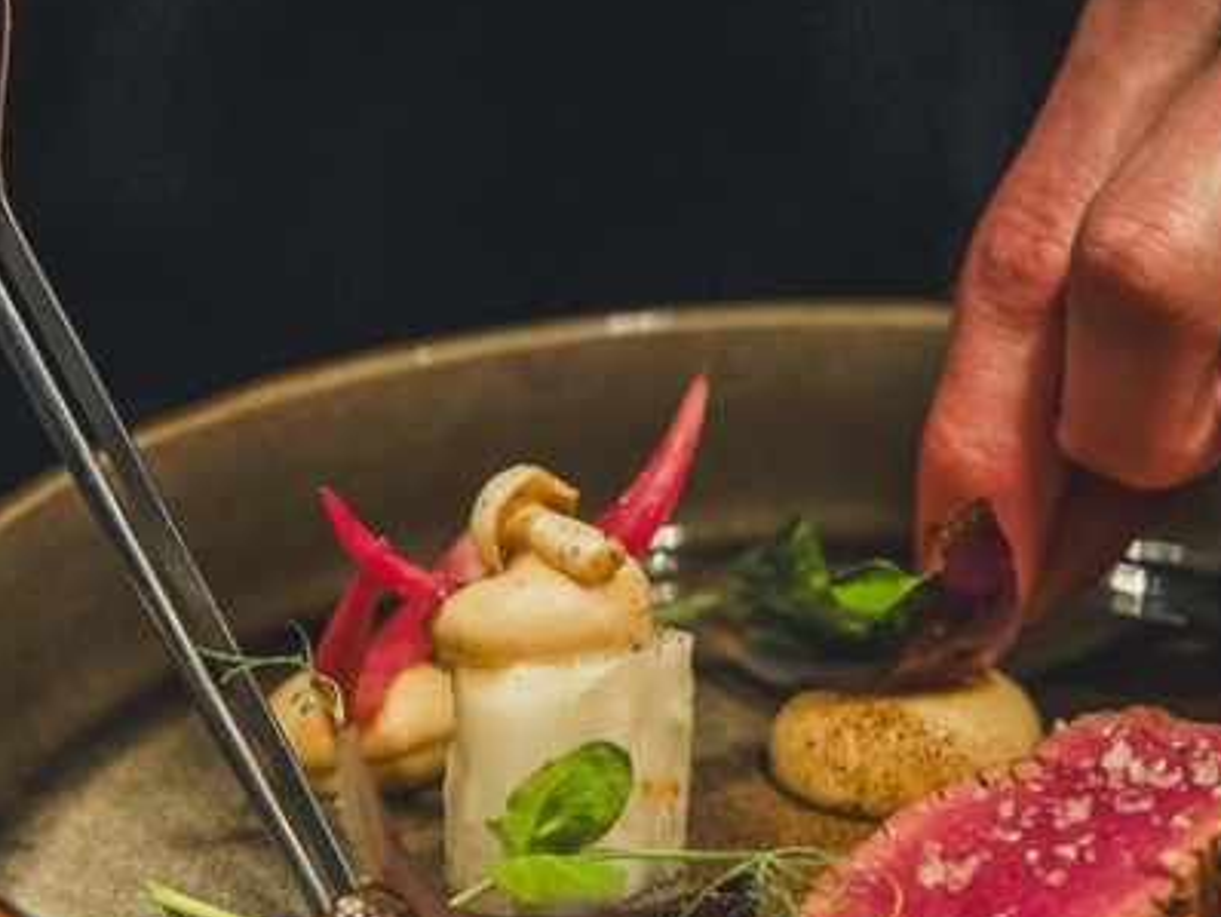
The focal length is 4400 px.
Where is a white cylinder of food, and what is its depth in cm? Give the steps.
Pixel: (566, 722)
Edge pixels: (446, 786), (694, 703)
Size in pixels = sqrt((694 - 446)**2 + (786 - 703)**2) = 262 px
True size ~ 3.4 cm
Distance from the camera = focal length * true size / size in pixels = 4400 * 3.4 / 262 = 57.1 cm
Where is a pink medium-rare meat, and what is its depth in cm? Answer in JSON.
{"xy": [1099, 903], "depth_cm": 53.5}
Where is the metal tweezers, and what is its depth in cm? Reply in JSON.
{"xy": [1, 240], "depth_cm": 56.6}
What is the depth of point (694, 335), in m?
0.674
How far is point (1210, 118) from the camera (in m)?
0.602
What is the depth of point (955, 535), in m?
0.607
